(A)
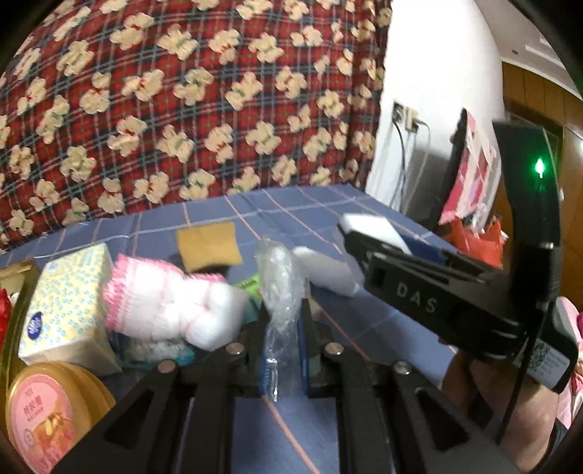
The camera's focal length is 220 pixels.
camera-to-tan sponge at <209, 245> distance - 0.197 meters
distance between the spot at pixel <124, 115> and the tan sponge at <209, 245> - 0.312 meters
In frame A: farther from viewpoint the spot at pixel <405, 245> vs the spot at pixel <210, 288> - the spot at pixel <405, 245>
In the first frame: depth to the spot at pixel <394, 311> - 0.215 meters
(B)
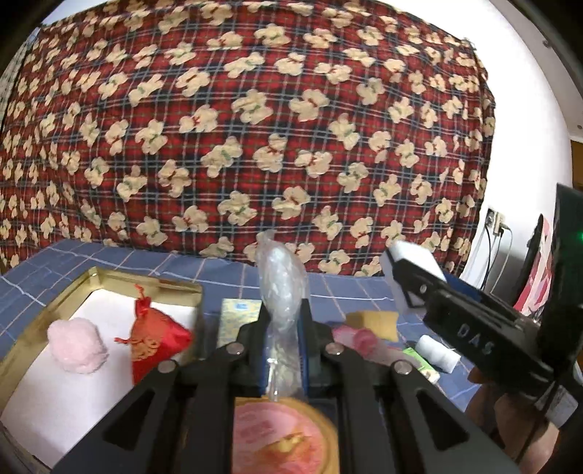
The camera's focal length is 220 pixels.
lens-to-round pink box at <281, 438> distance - 0.111 meters
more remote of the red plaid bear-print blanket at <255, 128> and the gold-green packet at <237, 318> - the red plaid bear-print blanket
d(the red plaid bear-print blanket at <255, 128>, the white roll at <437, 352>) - 0.494 meters
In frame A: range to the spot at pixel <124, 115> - 0.256 meters
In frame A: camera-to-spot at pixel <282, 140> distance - 0.454 meters
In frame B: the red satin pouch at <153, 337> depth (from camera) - 0.170 meters
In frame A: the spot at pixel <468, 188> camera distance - 0.727 meters
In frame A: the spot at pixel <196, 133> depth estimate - 0.360 meters
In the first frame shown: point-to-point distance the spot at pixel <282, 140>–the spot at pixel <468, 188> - 0.882 meters
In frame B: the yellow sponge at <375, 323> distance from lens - 0.259 meters
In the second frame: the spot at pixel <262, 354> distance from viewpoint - 0.075 meters
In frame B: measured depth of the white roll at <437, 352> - 0.250 meters
